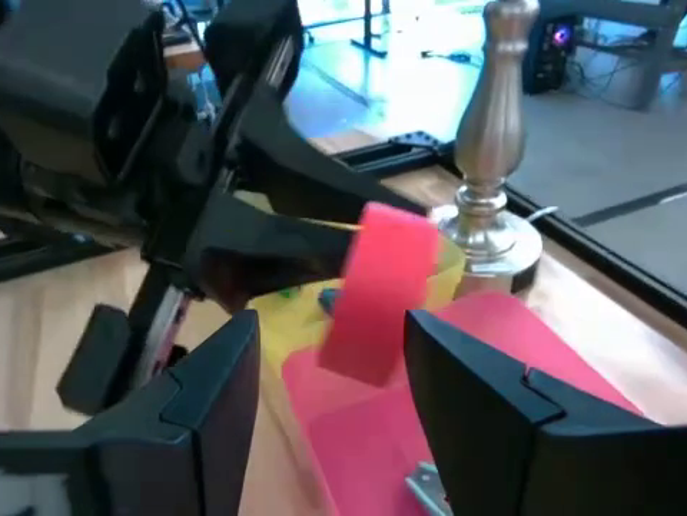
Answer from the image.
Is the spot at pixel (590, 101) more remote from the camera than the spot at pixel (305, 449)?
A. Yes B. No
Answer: A
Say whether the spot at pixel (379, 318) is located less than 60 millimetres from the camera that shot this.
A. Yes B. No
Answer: B
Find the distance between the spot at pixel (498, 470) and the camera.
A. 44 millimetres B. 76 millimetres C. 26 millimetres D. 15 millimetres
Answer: B
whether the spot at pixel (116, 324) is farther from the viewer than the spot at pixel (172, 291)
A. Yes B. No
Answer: B
